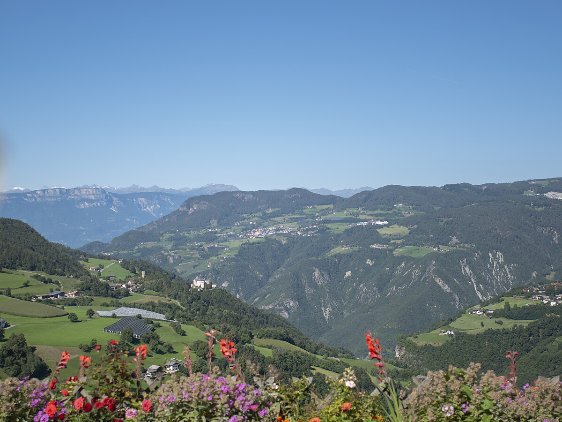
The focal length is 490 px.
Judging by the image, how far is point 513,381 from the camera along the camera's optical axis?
5.39 meters

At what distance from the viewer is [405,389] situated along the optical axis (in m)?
5.77

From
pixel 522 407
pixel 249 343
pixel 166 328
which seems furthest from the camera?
pixel 249 343

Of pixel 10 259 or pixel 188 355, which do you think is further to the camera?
pixel 10 259

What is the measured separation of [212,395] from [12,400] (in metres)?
2.00

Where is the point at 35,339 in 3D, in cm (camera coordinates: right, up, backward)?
(-1868, -977, -3586)

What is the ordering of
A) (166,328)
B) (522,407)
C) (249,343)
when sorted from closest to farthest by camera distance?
(522,407) → (166,328) → (249,343)

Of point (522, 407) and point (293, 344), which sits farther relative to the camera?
point (293, 344)

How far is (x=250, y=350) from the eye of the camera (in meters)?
56.6

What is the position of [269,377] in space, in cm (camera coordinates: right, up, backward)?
(-15, -185, -547)

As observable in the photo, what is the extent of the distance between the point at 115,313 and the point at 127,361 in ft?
184

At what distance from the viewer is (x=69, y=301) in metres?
62.8

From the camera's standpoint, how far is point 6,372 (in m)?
23.4

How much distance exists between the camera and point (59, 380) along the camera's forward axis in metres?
5.99

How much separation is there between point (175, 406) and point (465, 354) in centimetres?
8303

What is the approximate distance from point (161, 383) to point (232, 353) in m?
0.82

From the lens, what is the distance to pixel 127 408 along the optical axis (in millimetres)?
4835

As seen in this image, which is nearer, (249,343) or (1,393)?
(1,393)

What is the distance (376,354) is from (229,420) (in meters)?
1.70

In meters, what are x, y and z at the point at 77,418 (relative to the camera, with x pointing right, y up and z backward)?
(-1.95, -1.98, -4.54)

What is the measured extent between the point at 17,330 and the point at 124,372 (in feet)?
128

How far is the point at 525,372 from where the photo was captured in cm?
6535

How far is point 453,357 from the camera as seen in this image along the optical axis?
266 ft
